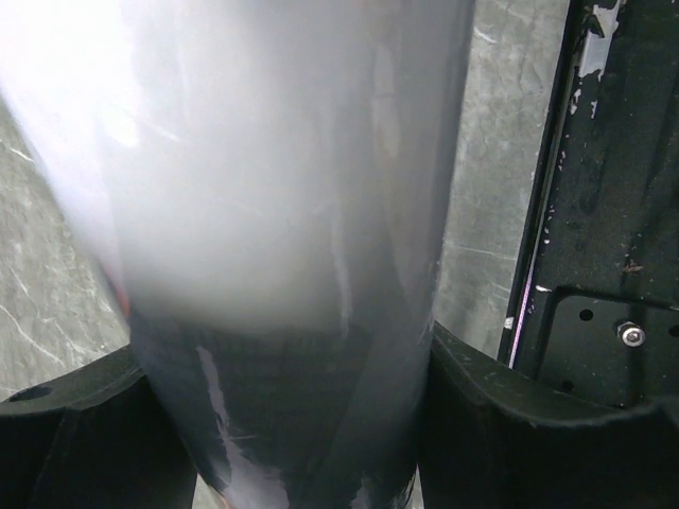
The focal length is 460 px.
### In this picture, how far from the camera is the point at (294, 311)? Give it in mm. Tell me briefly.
Maybe 63 mm.

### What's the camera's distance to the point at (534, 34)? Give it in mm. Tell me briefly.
Estimated at 217 mm.

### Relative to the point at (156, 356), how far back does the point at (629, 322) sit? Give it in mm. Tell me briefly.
153 mm more distance.

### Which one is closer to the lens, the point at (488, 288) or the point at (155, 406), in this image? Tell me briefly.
That's the point at (155, 406).

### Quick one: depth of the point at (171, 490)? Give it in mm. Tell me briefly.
It's 103 mm away.

